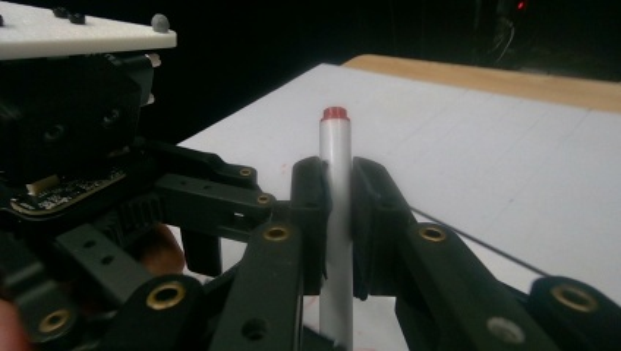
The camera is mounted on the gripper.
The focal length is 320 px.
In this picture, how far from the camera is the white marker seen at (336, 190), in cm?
Looks like 9.2 centimetres.
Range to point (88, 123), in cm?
Roughly 11.8 centimetres from the viewpoint.
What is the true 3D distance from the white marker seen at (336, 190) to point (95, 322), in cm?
Looks like 7.0 centimetres.
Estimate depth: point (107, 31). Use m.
The camera is 0.113 metres from point (107, 31).
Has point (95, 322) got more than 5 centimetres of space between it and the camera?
yes
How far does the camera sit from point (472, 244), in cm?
Roughly 21.8 centimetres from the viewpoint.
